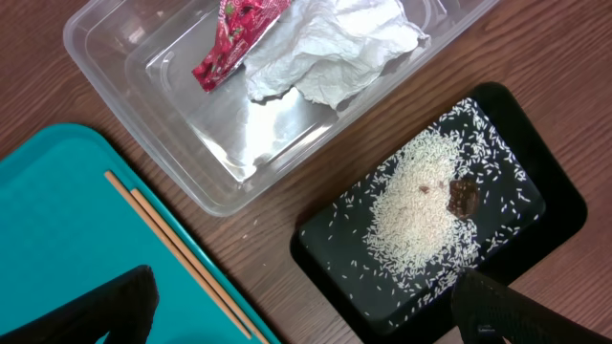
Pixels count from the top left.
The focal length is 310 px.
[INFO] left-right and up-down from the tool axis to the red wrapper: Left 5.4 centimetres; up 8.3 centimetres
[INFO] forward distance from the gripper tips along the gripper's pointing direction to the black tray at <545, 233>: 21.6 centimetres
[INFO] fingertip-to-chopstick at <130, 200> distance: 29.6 centimetres
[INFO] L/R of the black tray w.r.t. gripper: Right
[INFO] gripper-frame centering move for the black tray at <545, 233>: Right 27.2 centimetres; down 13.8 centimetres
